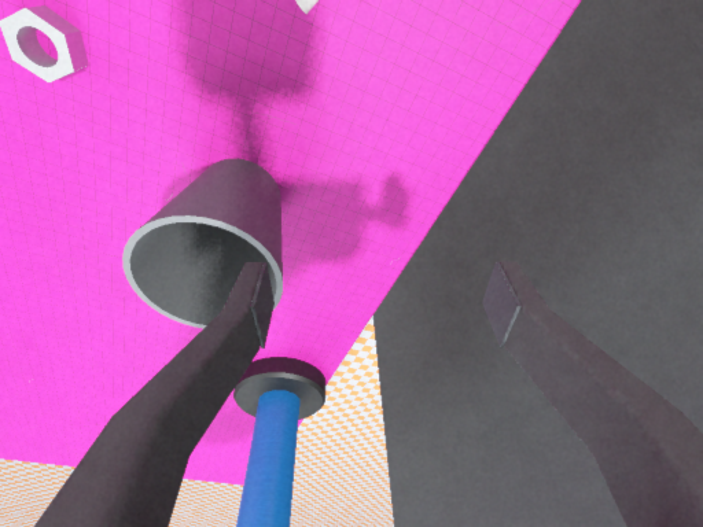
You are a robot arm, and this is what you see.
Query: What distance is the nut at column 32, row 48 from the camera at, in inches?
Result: 6.6 in
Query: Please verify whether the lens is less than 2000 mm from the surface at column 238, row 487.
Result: No
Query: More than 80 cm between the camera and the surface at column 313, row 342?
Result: No
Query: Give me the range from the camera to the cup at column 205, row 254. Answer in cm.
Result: 21.1 cm
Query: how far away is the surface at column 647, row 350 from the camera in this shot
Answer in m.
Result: 0.312 m
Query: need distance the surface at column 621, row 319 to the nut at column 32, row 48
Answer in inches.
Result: 18.4 in
